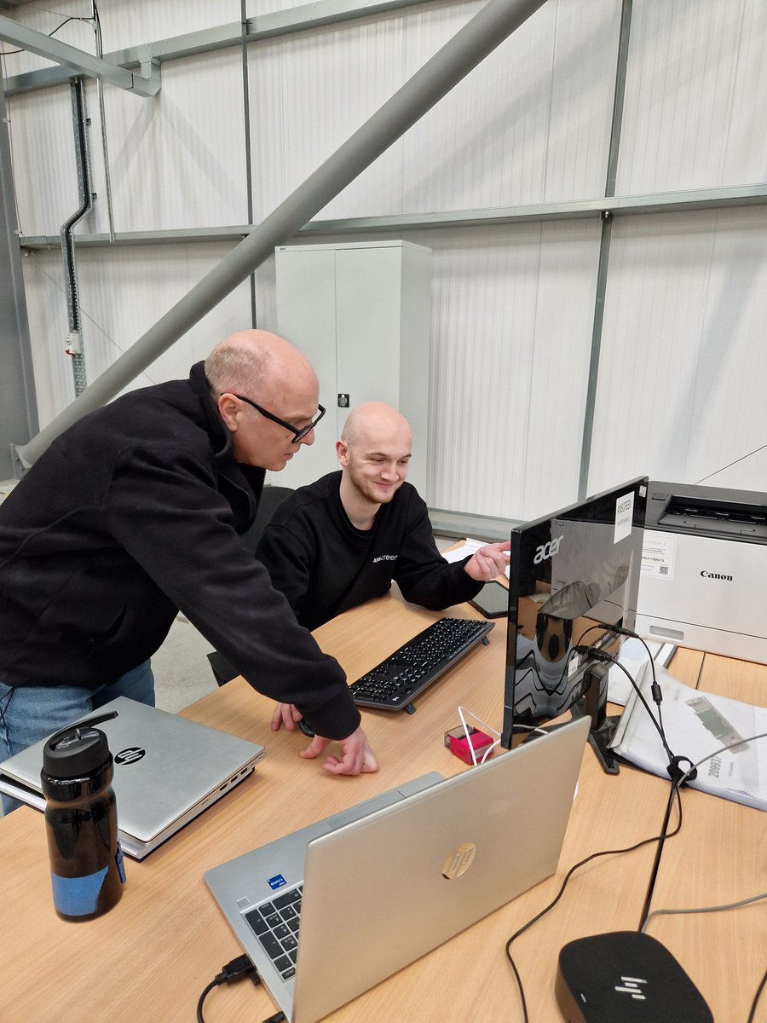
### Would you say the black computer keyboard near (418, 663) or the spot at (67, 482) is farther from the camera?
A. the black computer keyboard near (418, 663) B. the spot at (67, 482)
A.

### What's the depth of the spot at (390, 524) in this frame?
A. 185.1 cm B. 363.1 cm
A.

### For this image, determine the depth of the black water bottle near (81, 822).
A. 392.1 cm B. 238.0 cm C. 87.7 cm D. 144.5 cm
C.

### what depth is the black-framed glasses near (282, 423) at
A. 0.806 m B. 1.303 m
B.

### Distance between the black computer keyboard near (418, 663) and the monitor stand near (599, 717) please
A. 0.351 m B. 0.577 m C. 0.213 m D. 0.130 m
A.

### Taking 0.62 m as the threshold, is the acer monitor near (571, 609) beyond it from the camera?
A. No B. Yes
B.

